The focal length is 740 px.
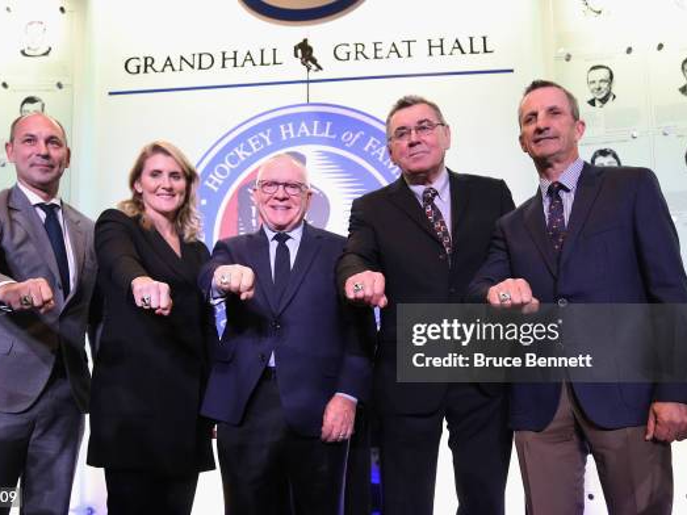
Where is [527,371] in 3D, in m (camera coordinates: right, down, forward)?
(0.55, 0.34, 2.25)

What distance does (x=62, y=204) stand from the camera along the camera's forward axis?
3.00 m

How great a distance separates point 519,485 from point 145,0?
3640mm

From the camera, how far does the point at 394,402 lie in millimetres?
2413

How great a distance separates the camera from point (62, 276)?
283 cm

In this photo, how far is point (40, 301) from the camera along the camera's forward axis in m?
2.19

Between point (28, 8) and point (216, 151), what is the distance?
1.60 meters

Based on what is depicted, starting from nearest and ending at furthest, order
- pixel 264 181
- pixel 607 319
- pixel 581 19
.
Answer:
pixel 607 319 < pixel 264 181 < pixel 581 19

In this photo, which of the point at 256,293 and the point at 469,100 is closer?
the point at 256,293

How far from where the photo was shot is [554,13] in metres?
4.36

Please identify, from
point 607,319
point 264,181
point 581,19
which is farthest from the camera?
point 581,19

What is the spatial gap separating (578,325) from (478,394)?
1.29ft

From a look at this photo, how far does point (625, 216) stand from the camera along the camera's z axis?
2213mm

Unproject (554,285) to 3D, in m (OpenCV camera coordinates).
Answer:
(0.63, 0.08, 2.23)

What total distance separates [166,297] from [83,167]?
2753 mm

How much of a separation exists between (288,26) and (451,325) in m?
2.76

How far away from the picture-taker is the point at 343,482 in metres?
2.45

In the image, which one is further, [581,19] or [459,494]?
[581,19]

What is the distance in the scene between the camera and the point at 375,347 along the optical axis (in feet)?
8.44

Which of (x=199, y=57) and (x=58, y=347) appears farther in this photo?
(x=199, y=57)

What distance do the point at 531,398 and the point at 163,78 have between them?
3253 millimetres

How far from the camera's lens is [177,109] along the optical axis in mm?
4515

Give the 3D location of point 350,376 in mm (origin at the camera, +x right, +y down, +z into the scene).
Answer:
(21, 388, 2429)
